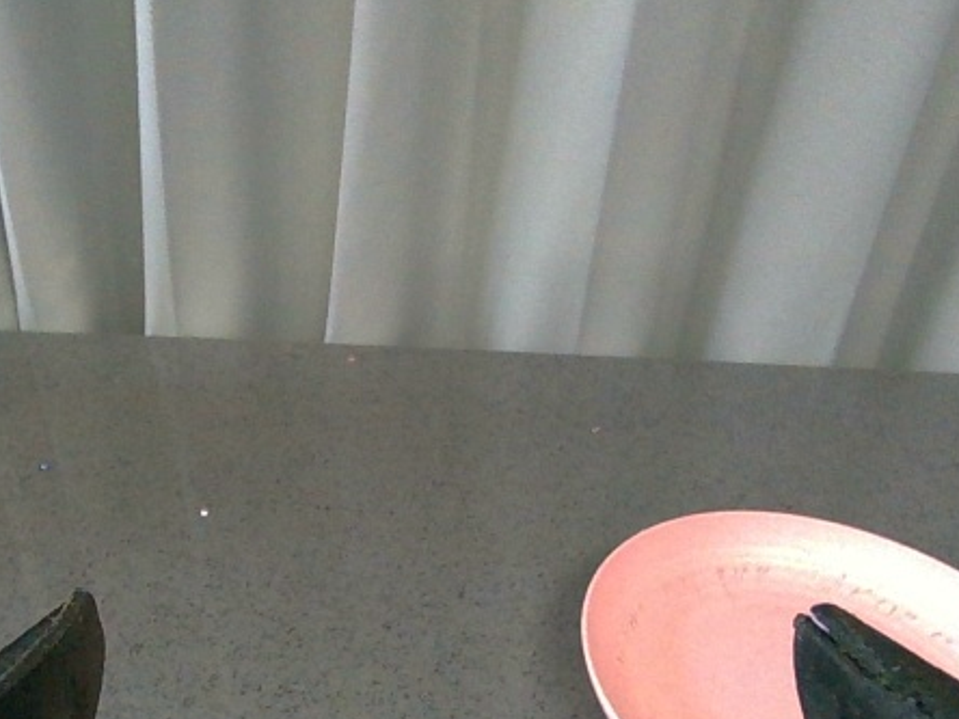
gripper pushed 0.1 m where it points... still short of the plate at (711, 653)? (Y/N) Y
If you want to line up with the plate at (711, 653), is it a left or a right move? right
